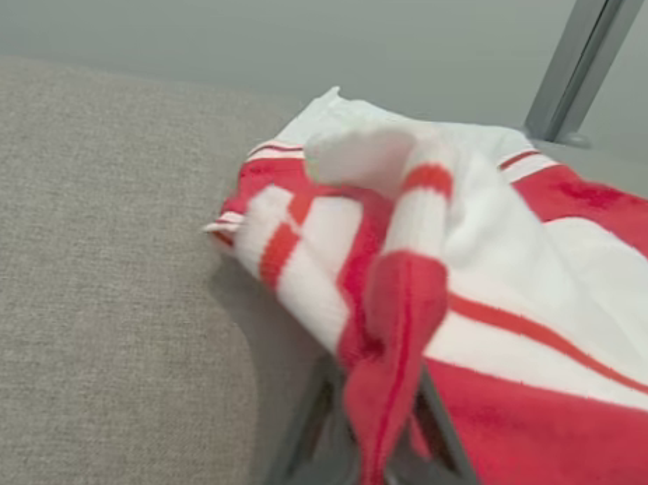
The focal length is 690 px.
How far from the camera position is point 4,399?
0.203 metres

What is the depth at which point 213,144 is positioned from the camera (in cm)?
33.7

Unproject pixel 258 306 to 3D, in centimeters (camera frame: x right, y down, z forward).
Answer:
(-2.3, 2.3, 24.7)

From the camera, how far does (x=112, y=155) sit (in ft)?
1.032

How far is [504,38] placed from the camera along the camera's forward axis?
0.642 metres

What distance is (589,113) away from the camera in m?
0.712

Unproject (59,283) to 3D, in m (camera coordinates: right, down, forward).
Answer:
(-0.089, 0.014, 0.243)

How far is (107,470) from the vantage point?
7.50 inches

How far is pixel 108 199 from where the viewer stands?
28.6 cm

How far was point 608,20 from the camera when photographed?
0.639 metres

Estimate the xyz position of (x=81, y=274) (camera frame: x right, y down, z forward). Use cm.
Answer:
(-8.4, 1.1, 24.8)

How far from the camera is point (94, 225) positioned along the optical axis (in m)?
0.270
